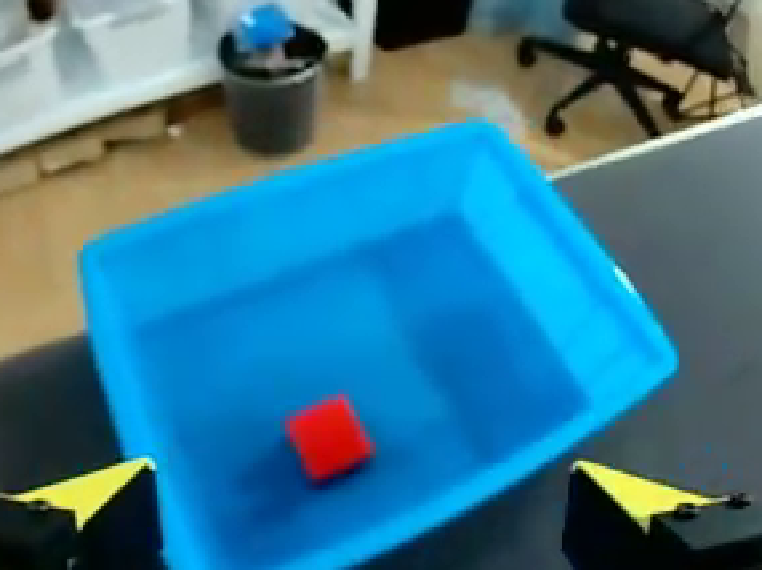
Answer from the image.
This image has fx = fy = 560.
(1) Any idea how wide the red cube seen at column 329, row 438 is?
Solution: 2.9 cm.
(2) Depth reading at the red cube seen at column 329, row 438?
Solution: 23.7 cm.
